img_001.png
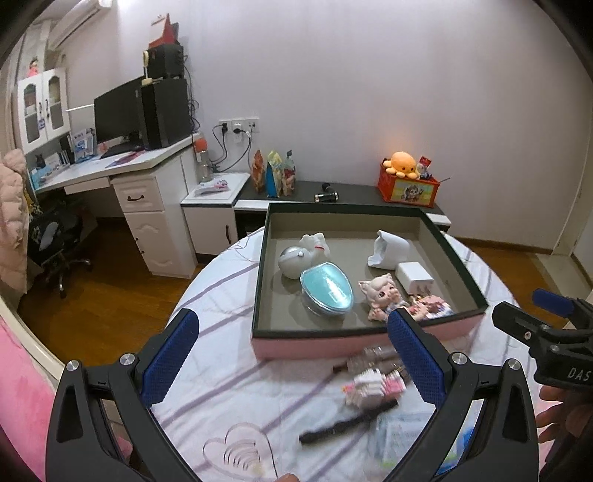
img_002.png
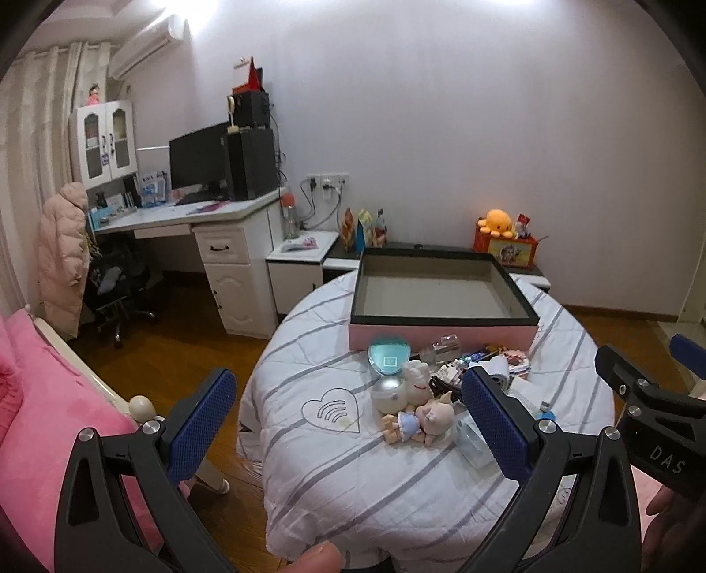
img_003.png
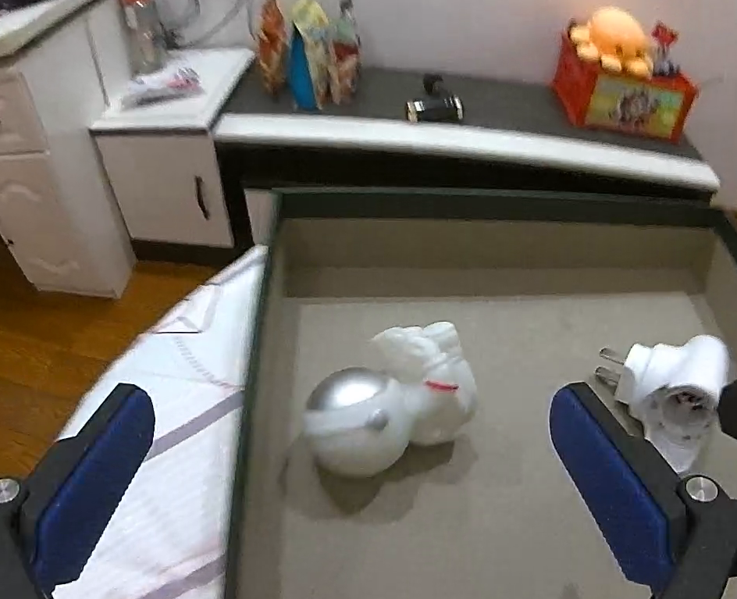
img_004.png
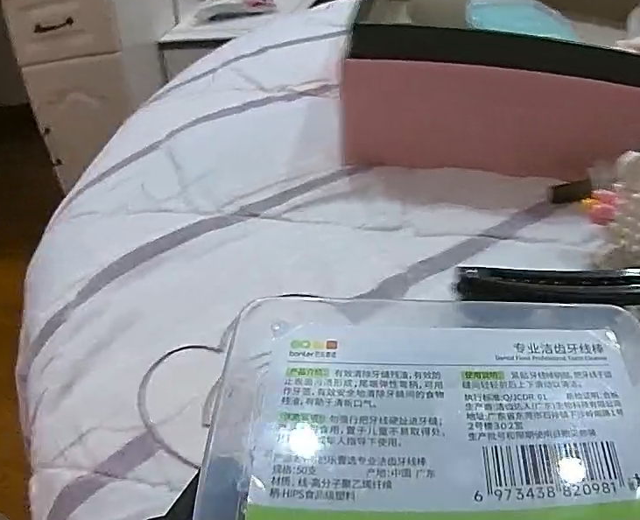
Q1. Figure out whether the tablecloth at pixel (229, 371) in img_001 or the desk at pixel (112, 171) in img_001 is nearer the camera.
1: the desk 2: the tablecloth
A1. 2

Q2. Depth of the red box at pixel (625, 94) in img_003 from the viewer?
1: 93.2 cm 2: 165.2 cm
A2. 1

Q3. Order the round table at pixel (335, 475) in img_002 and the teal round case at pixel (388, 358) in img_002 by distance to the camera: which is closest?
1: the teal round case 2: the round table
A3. 2

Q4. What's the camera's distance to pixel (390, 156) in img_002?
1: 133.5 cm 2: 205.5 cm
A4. 1

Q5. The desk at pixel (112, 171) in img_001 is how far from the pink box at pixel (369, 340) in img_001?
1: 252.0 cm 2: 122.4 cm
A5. 2

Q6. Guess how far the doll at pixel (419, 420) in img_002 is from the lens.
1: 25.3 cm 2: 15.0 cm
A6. 1

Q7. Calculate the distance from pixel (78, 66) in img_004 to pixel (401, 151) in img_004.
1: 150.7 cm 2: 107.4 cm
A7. 2

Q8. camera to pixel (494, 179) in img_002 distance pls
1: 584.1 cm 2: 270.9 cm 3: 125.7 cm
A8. 3

